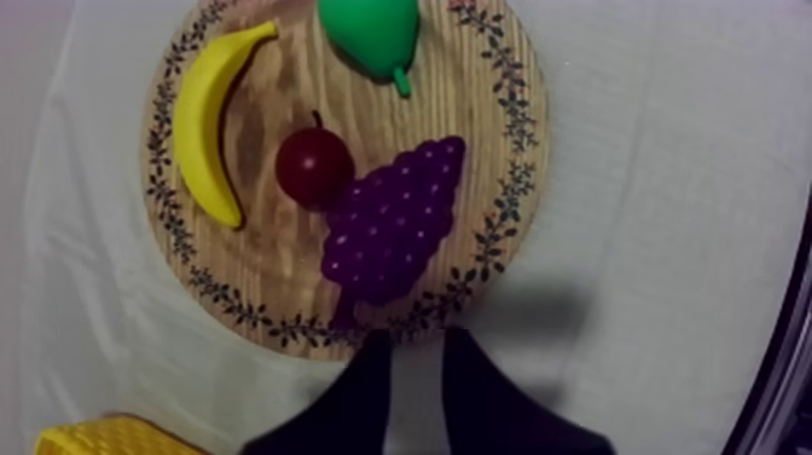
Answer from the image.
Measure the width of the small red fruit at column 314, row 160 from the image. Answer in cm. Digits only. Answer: 5
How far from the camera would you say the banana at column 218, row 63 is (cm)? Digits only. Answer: 32
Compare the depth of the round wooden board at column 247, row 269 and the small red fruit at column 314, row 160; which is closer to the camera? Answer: small red fruit
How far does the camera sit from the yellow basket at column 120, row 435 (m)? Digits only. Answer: 0.33
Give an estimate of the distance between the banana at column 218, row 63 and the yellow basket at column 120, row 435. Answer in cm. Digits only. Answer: 33
